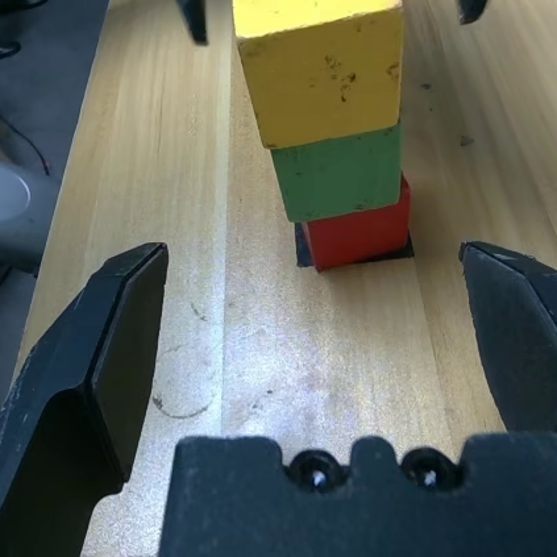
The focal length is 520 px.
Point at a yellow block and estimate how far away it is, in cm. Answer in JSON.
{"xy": [318, 36], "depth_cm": 12.8}
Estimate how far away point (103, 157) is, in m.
0.280
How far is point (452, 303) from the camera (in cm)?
20.1
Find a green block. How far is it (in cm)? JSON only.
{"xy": [340, 173], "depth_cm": 17.0}
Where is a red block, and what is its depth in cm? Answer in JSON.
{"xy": [361, 229], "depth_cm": 20.3}
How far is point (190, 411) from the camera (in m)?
0.195
